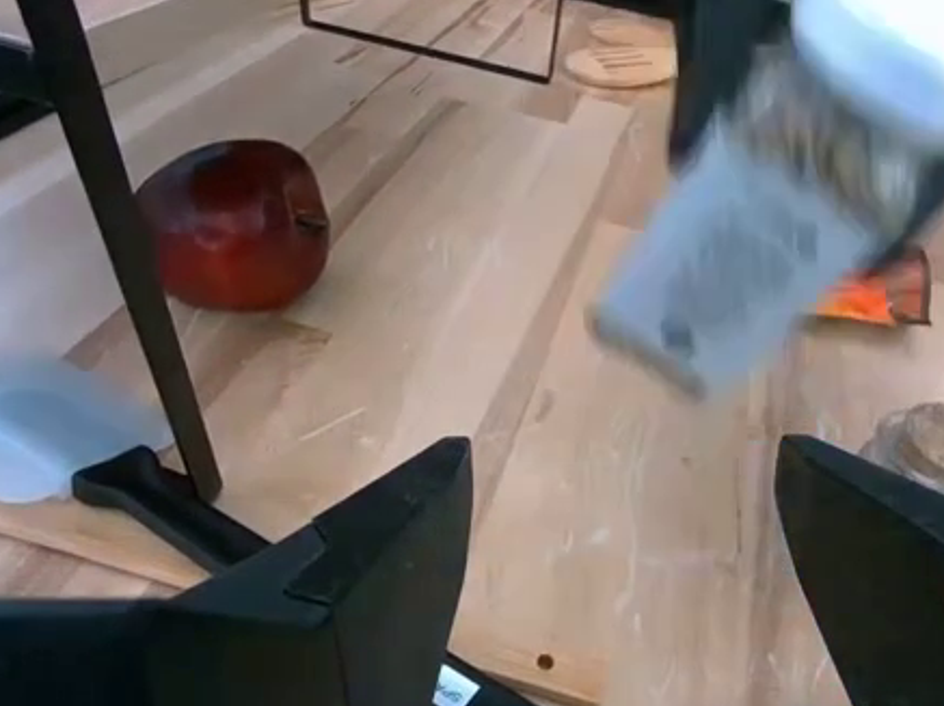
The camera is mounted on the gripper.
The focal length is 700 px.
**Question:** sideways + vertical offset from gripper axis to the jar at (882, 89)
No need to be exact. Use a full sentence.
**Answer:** The in-plane displacement from the gripper axis to the jar at (882, 89) amounts to 5 cm to the right and 6 cm up.

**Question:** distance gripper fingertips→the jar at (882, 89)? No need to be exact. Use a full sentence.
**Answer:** The jar at (882, 89) lies roughly 8 cm from the fingertips.

